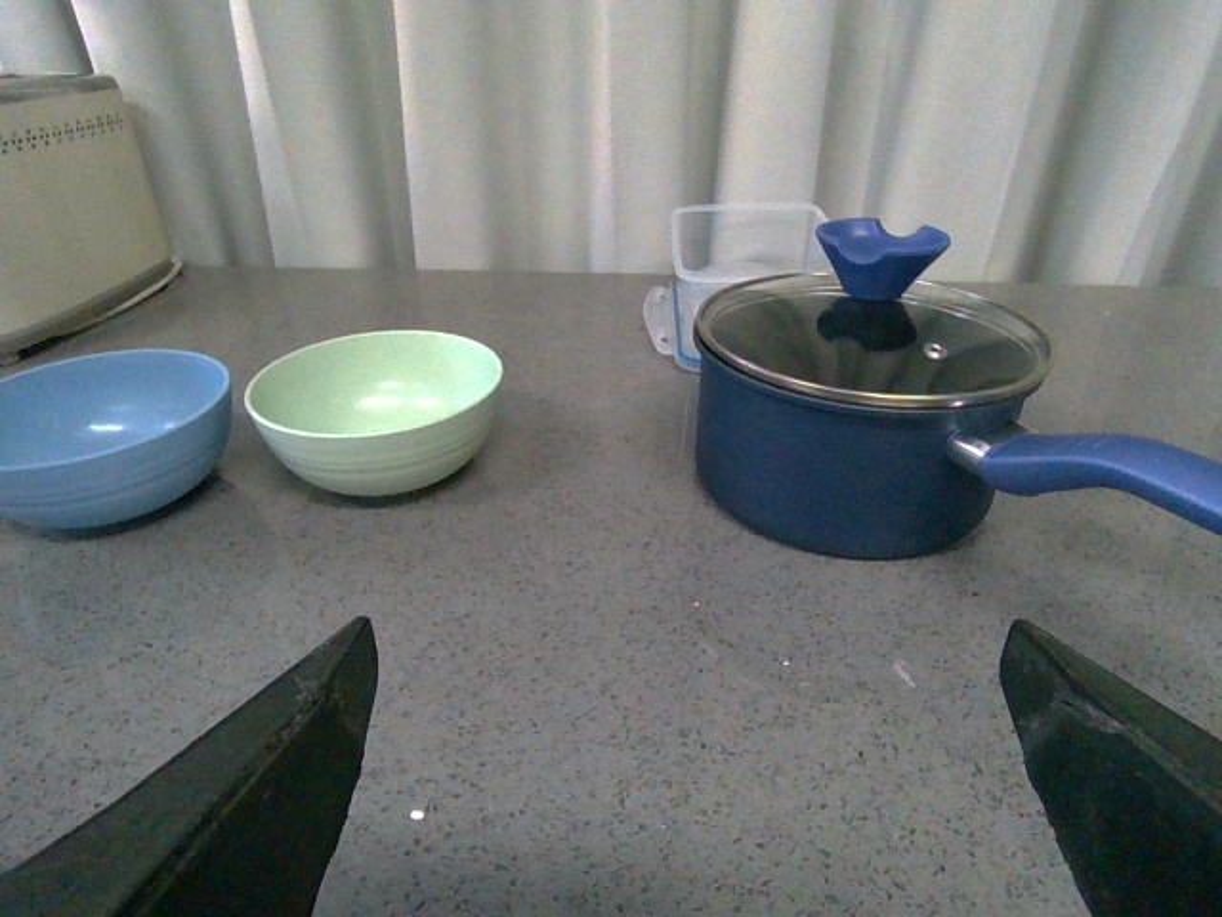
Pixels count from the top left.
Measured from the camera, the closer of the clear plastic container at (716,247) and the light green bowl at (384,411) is the light green bowl.
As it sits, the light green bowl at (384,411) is 2.1 inches tall.
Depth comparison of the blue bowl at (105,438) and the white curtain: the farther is the white curtain.
